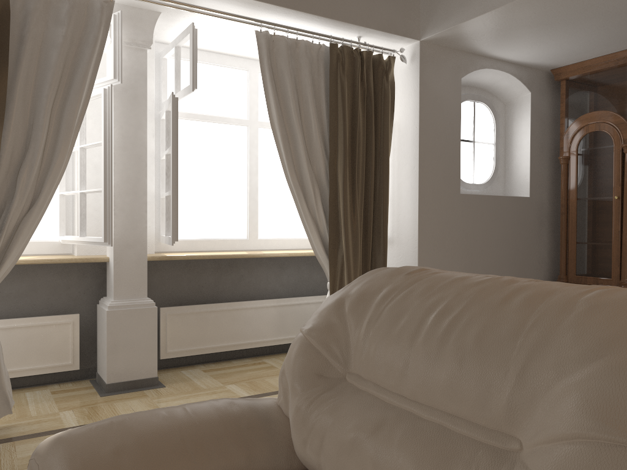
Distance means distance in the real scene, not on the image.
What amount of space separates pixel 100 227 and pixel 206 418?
2.63m

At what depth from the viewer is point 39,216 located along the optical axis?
2.74 meters

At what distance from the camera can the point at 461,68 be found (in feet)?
13.2

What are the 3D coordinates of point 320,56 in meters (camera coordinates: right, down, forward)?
(0.05, -1.18, 3.59)

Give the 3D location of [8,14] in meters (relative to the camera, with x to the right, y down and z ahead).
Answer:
(-1.45, -1.05, 2.59)

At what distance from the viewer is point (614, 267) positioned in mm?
4084

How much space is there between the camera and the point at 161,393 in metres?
3.22

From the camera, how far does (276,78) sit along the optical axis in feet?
11.3

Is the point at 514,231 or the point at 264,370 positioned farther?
the point at 514,231

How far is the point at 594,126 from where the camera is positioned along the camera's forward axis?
4209 millimetres

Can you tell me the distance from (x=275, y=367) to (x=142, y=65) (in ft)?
7.15

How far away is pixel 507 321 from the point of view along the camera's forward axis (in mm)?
952

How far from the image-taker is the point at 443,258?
3.95 m

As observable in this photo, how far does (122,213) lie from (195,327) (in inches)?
38.8

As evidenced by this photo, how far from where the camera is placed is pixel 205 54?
403cm

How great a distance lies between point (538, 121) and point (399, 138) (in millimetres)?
1350

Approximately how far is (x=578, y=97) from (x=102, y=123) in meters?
3.57

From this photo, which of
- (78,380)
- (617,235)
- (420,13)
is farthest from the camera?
(617,235)

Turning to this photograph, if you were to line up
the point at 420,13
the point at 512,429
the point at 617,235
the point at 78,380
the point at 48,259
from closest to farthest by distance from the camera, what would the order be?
the point at 512,429
the point at 48,259
the point at 78,380
the point at 420,13
the point at 617,235

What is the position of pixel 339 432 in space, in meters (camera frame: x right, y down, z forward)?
(0.05, 0.39, 1.08)

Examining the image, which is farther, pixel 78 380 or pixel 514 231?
pixel 514 231

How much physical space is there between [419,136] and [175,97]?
1670 millimetres

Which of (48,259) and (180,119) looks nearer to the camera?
(48,259)
